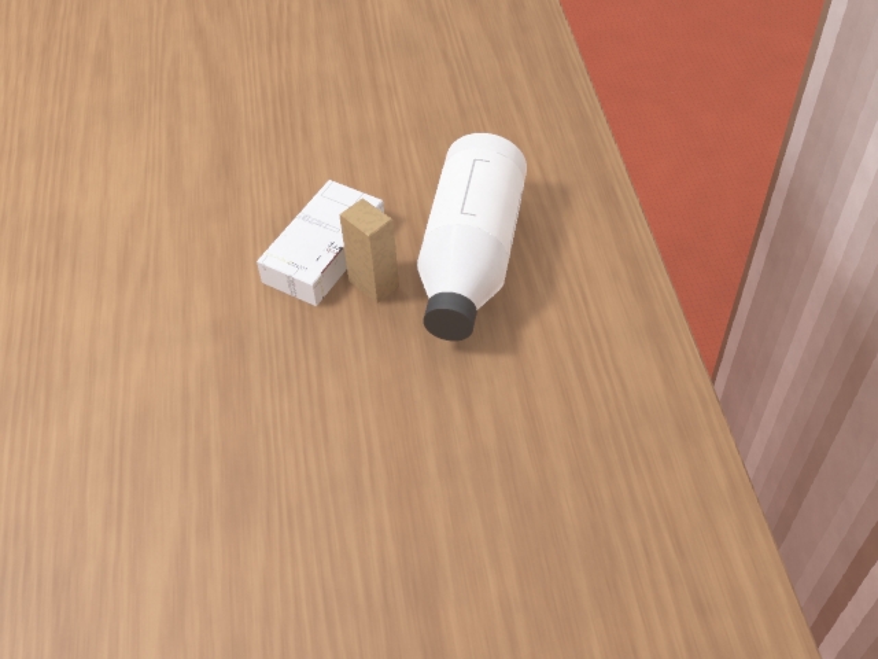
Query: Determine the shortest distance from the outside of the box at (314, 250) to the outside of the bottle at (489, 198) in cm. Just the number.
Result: 3.6
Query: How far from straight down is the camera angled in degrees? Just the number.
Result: 38
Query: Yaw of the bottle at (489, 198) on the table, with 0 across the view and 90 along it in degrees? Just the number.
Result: 79
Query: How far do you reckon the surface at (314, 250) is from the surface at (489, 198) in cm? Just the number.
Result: 11.5
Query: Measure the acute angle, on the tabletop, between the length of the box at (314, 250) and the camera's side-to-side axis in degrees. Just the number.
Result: 61
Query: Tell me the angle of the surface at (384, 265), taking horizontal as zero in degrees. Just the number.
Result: 90
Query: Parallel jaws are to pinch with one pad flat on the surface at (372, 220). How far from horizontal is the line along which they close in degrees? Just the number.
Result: 90
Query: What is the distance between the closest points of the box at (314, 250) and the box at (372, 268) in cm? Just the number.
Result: 0.7
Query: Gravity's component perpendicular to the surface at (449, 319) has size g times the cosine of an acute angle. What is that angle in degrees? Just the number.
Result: 90
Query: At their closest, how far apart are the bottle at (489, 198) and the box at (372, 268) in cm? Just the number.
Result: 1.4
